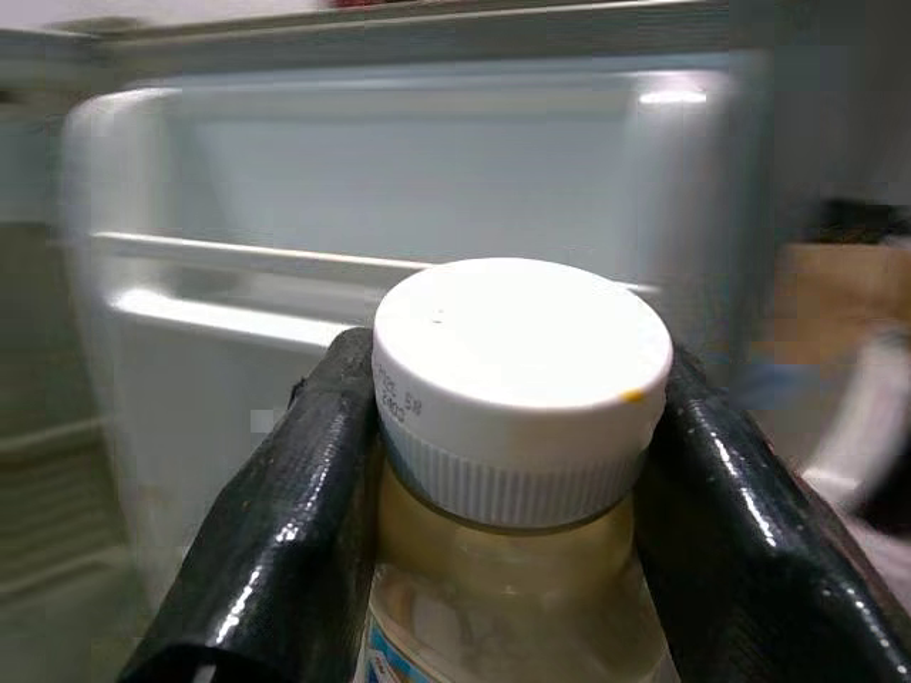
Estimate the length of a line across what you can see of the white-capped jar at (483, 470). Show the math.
Physical size ≈ 3.1 cm
Edges: (387, 469), (637, 474)
Size in pixels = √((637 - 387)² + (474 - 469)²) = 250 px
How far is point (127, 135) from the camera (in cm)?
35.7
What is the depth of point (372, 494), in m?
0.07
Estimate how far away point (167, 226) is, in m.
0.38
